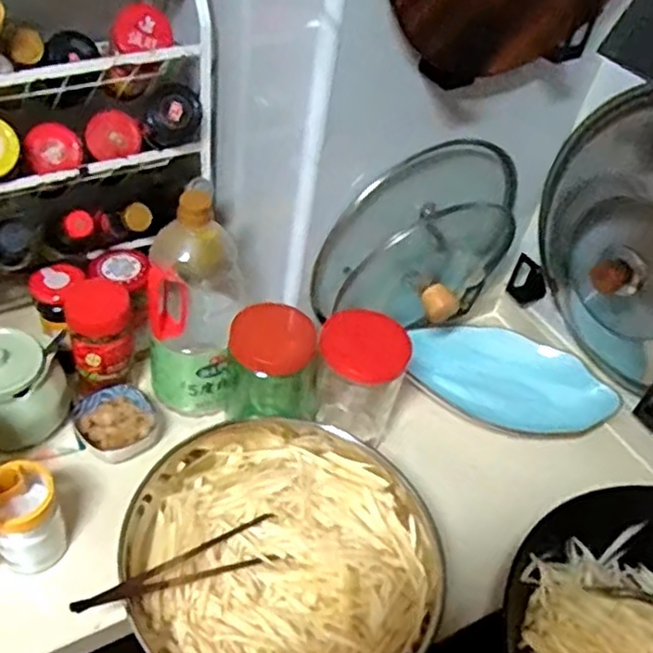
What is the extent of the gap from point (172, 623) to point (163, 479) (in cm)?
14.6

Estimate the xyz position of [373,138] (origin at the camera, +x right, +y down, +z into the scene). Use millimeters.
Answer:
(45, -190, 714)

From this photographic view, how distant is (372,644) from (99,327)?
0.44 m

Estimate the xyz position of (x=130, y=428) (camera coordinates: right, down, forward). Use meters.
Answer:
(-0.229, 0.120, 0.777)

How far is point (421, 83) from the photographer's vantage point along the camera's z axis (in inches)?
27.35

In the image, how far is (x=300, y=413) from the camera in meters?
0.80

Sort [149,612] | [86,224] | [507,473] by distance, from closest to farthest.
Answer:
[149,612] < [86,224] < [507,473]

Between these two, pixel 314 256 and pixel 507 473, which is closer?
pixel 314 256

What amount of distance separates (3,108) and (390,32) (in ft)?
1.40

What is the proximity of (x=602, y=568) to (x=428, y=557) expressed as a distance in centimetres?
15.7

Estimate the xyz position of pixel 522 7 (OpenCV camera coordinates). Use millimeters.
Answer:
(174, -287, 655)

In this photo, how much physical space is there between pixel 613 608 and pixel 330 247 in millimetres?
438

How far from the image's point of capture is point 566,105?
2.678ft

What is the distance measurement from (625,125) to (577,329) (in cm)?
25.4

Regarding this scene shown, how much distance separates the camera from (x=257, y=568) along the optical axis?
67.4 centimetres

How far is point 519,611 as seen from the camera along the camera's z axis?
1.926 feet

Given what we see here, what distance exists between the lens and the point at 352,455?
30.78 inches

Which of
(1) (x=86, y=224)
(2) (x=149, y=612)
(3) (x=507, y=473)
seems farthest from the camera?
(3) (x=507, y=473)

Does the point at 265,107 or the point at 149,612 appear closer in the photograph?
the point at 149,612

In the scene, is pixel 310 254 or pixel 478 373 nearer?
pixel 310 254

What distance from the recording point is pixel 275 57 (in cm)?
79.4

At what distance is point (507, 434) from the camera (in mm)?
924

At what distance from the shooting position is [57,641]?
24.93 inches
